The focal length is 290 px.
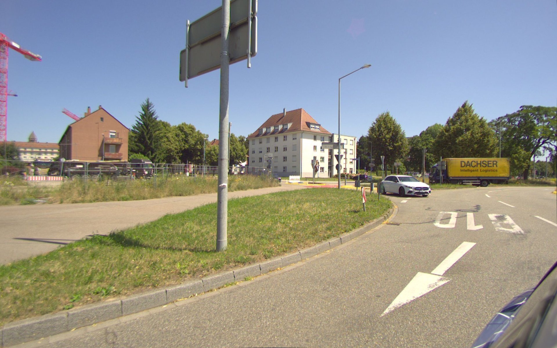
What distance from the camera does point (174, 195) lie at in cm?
1729

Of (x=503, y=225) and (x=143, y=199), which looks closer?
(x=503, y=225)

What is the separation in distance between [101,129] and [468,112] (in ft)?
206

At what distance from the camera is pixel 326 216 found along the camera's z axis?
880 centimetres

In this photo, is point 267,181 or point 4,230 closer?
point 4,230

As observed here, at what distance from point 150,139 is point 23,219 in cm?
6391

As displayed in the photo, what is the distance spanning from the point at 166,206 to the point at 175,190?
16.0ft

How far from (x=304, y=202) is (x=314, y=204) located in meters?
0.60

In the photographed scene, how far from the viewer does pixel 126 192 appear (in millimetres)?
14809

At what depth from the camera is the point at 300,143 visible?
7349cm

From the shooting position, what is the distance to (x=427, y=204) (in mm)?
13272

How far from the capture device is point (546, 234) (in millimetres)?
6892

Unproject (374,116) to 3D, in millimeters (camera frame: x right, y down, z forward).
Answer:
(17692, -9226, 51127)

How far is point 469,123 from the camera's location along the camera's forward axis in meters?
40.9

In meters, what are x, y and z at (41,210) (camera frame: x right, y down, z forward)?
(-8.96, 1.46, 11.05)

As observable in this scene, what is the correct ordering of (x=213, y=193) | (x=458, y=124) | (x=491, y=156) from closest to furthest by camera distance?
(x=213, y=193) < (x=491, y=156) < (x=458, y=124)

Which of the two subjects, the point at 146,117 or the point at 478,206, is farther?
the point at 146,117

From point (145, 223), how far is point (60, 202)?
772 cm

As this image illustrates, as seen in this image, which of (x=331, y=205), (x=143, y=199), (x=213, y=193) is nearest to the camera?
(x=331, y=205)

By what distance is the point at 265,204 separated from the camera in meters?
13.3

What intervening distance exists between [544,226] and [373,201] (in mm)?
5599

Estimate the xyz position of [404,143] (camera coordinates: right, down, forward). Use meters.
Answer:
(21.37, -4.26, 47.56)

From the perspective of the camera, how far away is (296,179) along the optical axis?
143 ft
